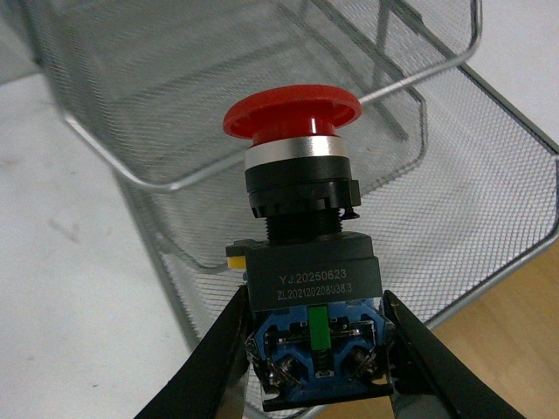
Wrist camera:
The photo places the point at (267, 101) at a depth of 0.081 m.
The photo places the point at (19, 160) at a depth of 0.359 m.
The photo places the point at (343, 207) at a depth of 0.088 m.
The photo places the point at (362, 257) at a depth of 0.084 m.
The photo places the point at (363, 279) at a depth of 0.083 m.
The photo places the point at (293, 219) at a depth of 0.087 m.
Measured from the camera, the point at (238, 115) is 0.085 m away.
